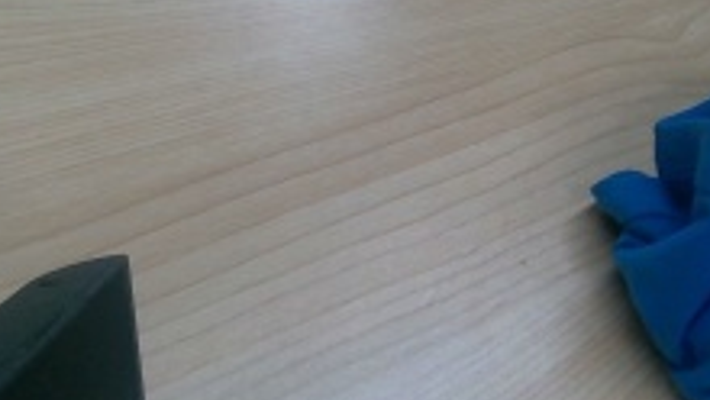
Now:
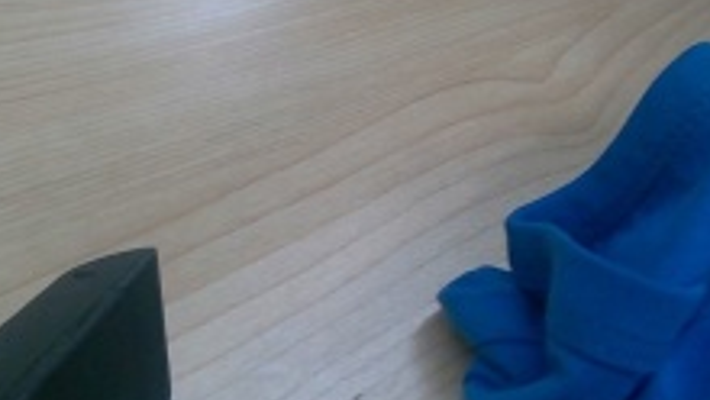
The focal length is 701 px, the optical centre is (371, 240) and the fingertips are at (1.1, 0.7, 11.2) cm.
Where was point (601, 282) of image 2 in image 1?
out of view
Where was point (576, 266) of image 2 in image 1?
out of view
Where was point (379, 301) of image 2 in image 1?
[541, 193]
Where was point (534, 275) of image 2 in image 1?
[678, 167]
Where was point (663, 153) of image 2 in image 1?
out of view
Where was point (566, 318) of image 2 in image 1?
out of view
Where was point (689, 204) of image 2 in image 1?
out of view
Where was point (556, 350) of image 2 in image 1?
[703, 198]
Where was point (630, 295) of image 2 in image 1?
out of view
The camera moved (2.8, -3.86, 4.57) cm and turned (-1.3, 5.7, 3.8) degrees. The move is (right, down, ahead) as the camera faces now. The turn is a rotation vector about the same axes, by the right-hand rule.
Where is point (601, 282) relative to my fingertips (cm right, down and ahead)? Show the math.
In image 1: out of view, so can't triangulate
Estimated depth ~ 12.4 cm
Right of the camera = (x - centre x) * depth / focal length = (601 - 371) * 12.4 / 701 = 4.1 cm
Down from the camera = (y - centre y) * depth / focal length = (282 - 240) * 12.4 / 701 = 0.7 cm
Offset = (right, down, depth) - fingertips = (4.1, 0.7, 12.4) - (1.1, 0.7, 11.2) = (3.0, 0.0, 1.2) cm
Would closing now pinch that exact spot? maybe
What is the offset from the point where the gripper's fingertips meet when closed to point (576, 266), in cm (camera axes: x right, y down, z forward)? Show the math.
In image 1: out of view, so can't triangulate
Estimated depth ~ 12.8 cm
Right of the camera = (x - centre x) * depth / focal length = (576 - 371) * 12.8 / 701 = 3.7 cm
Down from the camera = (y - centre y) * depth / focal length = (266 - 240) * 12.8 / 701 = 0.5 cm
Offset = (right, down, depth) - fingertips = (3.7, 0.5, 12.8) - (1.1, 0.7, 11.2) = (2.6, -0.2, 1.6) cm
Would closing now pinch that exact spot? no
